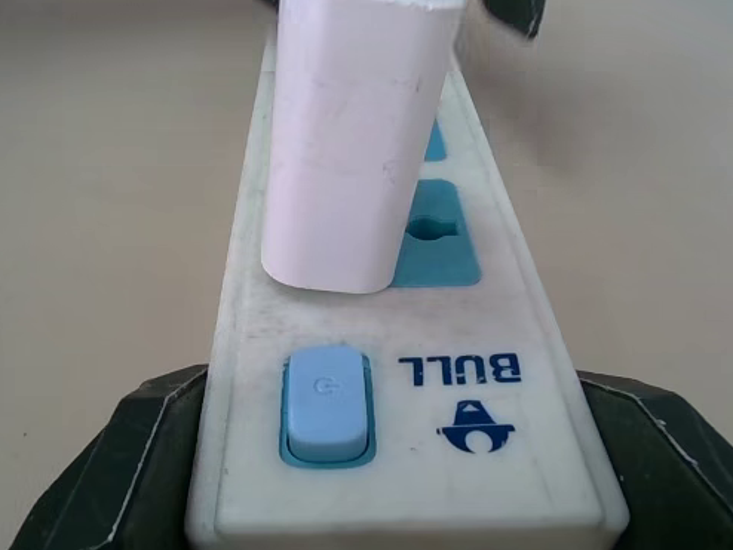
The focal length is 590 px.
Q1. What width must the gripper clear to close on the blue switch? Measure in cm.
A1. Around 1.2 cm, I'd say.

